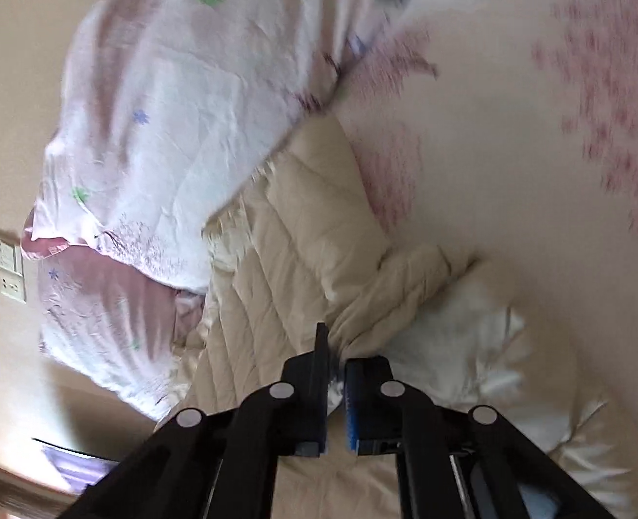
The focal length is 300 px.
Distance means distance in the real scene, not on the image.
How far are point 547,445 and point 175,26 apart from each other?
0.342 meters

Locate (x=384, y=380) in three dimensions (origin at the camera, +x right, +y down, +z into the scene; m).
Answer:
(0.020, 0.038, 0.086)

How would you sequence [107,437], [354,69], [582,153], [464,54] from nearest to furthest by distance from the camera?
[582,153], [464,54], [354,69], [107,437]

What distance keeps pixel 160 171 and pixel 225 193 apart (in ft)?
0.246

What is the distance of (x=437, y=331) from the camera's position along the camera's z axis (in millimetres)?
106

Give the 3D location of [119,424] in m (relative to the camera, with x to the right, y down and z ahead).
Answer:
(-0.650, 0.527, 0.692)

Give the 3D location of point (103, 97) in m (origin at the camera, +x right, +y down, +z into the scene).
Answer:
(-0.195, -0.142, 0.184)

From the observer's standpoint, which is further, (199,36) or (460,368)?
(199,36)

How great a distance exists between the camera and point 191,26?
0.574 ft

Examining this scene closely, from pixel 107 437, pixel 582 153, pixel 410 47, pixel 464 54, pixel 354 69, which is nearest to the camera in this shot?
pixel 582 153

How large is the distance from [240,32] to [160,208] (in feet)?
0.665

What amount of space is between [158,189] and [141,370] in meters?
0.350

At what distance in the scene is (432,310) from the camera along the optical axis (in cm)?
10.9

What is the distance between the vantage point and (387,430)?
2.76 inches

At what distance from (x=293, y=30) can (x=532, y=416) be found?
1.009 ft

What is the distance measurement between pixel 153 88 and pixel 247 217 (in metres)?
0.155

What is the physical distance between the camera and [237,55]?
20.7cm

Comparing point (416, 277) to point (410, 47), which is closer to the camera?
point (416, 277)

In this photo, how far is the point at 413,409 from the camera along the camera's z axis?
70 millimetres

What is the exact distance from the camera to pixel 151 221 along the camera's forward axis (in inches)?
12.19

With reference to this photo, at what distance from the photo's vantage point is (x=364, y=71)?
25.1 centimetres

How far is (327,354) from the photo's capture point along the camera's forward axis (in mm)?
99

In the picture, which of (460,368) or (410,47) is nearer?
(460,368)
